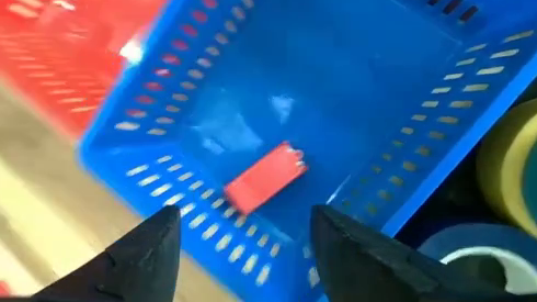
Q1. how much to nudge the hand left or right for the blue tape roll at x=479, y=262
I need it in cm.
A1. 9.6cm right.

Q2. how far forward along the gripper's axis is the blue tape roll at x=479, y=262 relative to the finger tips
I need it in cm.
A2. 2.4cm.

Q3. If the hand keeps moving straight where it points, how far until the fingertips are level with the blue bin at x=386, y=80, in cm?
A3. 6.7cm.

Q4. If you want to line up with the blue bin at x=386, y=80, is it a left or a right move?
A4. Right.

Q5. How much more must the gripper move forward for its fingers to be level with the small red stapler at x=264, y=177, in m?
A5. 0.049m.

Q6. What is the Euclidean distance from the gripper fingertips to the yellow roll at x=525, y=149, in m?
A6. 0.107m.

